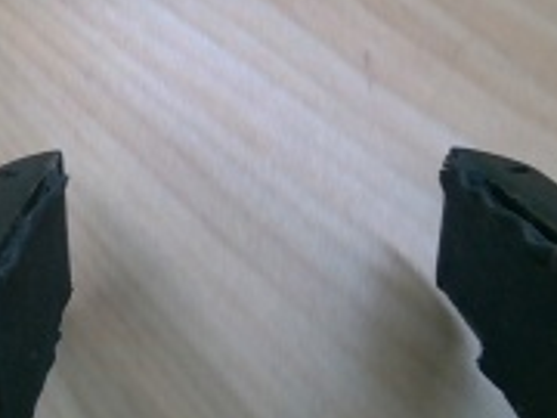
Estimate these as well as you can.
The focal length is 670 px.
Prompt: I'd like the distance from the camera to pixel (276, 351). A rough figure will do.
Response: That's 4 inches.

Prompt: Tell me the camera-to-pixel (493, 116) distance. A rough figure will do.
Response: I'd estimate 5 inches.

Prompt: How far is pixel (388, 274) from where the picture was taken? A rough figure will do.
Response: Around 5 inches.

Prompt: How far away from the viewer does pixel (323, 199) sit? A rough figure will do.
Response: Estimated at 5 inches.

